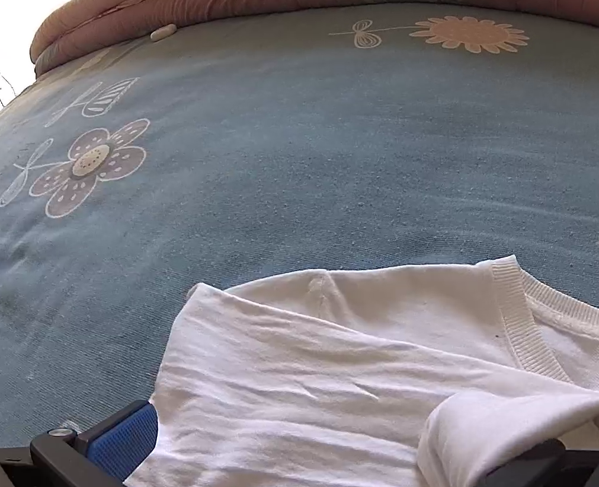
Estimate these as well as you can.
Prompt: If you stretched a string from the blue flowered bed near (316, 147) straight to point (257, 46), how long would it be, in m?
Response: About 0.315 m.

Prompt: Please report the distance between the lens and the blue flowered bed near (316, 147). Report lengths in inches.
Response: About 13.9 in.

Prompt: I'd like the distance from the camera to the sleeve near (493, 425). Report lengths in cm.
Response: About 9.1 cm.

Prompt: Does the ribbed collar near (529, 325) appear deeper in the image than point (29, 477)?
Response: Yes.

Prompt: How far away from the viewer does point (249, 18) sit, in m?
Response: About 0.733 m.

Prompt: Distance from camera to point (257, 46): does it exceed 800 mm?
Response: No.

